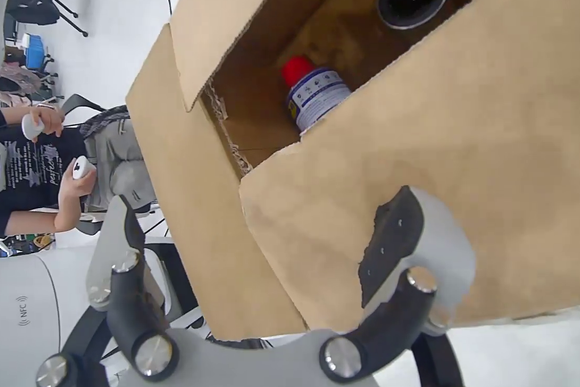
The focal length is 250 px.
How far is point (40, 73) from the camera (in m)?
2.64
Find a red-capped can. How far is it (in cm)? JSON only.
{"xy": [299, 71], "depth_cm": 27.9}
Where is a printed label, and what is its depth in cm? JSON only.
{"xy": [321, 95], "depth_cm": 24.8}
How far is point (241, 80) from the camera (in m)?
0.27
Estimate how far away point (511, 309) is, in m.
0.10
